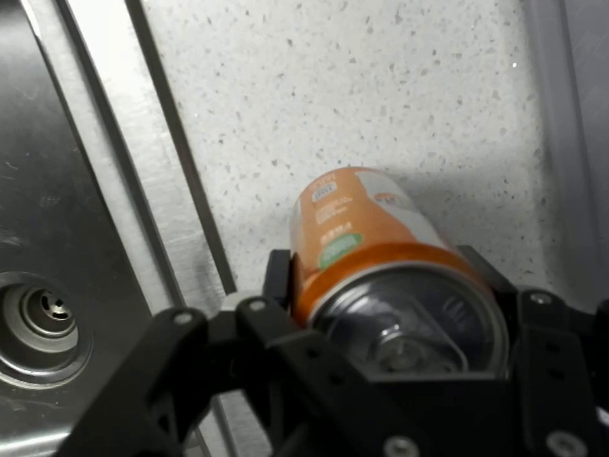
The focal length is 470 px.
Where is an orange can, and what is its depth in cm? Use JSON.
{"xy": [392, 294], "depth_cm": 12.2}
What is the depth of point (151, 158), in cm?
21.9
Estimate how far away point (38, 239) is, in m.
0.359
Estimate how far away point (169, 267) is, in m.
0.236
